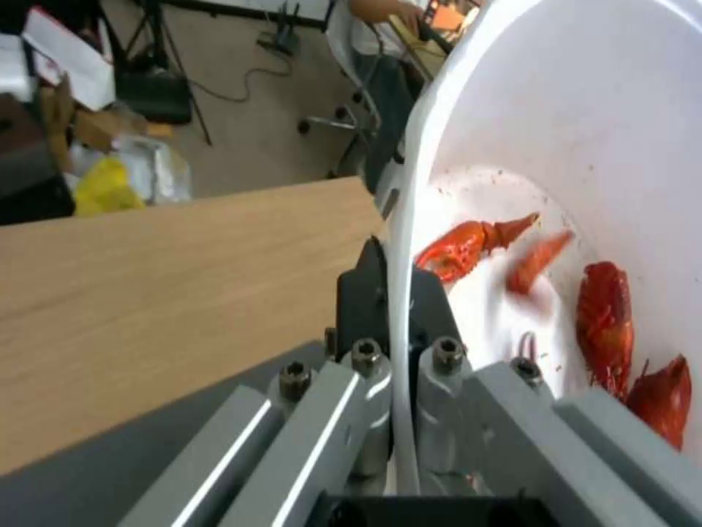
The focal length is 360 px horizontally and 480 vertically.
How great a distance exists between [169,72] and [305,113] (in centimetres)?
75.8

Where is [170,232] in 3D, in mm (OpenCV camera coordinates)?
(-295, -43, 577)

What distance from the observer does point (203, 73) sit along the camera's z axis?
1.99m

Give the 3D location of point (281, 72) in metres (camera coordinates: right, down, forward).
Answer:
(-0.451, -0.955, 2.309)

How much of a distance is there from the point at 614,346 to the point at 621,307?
18 millimetres

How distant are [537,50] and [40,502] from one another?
52.8 cm

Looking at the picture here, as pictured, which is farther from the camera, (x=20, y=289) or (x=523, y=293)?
(x=20, y=289)

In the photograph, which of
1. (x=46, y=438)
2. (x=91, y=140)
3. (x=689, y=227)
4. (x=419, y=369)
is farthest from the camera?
(x=91, y=140)

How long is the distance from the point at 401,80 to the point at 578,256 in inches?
57.90

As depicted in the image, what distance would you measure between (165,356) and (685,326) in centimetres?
52.8

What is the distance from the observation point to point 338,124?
2.04 meters

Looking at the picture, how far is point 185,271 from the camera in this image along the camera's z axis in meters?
0.55

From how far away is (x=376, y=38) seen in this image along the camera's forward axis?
5.228 ft

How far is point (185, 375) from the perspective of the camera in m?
0.48

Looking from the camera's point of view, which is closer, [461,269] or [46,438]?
[461,269]

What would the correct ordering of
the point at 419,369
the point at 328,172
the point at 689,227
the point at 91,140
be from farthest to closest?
the point at 328,172
the point at 91,140
the point at 689,227
the point at 419,369

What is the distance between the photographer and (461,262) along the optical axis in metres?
0.20

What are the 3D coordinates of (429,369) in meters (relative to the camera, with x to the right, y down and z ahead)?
(0.022, 0.021, 0.098)

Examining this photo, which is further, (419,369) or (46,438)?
(46,438)

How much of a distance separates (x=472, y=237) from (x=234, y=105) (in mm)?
2004

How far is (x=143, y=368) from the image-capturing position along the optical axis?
46.3cm

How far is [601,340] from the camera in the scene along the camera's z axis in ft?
0.67

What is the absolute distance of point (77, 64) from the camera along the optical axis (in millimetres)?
1228
